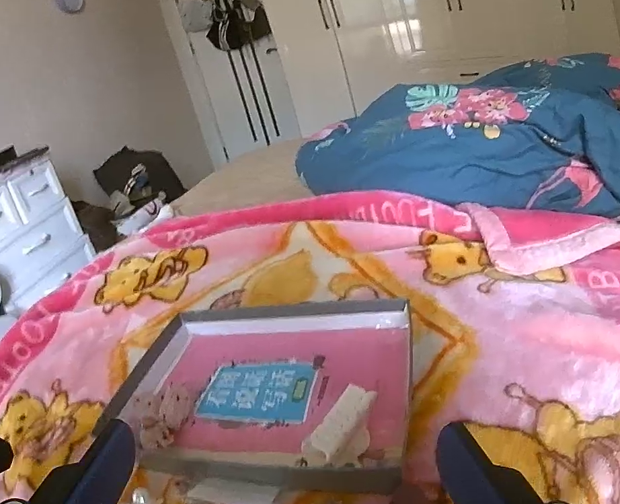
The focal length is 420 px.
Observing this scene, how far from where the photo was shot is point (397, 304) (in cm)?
45.8

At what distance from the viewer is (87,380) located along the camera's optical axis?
0.486m

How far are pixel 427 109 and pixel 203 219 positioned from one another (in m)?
0.519

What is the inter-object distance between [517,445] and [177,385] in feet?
1.059

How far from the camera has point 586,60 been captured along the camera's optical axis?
2.972ft

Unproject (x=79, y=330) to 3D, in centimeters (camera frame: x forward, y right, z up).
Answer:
(60.1, -38.3, -12.0)

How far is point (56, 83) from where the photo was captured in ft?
6.236

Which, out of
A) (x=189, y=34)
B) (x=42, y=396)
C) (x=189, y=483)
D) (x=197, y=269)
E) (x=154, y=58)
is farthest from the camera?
(x=189, y=34)

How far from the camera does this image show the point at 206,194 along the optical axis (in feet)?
4.259

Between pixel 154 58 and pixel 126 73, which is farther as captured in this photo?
pixel 154 58

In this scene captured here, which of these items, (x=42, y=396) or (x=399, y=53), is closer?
(x=42, y=396)

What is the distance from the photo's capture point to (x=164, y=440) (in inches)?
13.24

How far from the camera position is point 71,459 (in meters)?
0.356

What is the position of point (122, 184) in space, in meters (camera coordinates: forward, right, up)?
(2.191, -1.068, 0.417)

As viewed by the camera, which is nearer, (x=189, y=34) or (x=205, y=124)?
(x=189, y=34)

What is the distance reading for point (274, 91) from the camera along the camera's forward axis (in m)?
3.265

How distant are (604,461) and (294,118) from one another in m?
3.382

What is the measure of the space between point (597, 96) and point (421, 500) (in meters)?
1.046

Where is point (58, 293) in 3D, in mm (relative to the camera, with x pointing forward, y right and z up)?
(660, -463, -62)

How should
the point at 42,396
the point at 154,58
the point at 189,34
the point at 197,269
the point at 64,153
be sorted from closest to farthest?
the point at 42,396 < the point at 197,269 < the point at 64,153 < the point at 154,58 < the point at 189,34

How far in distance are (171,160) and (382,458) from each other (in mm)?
3092

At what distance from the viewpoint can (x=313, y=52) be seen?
2530mm

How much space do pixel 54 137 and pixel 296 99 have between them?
156.1cm
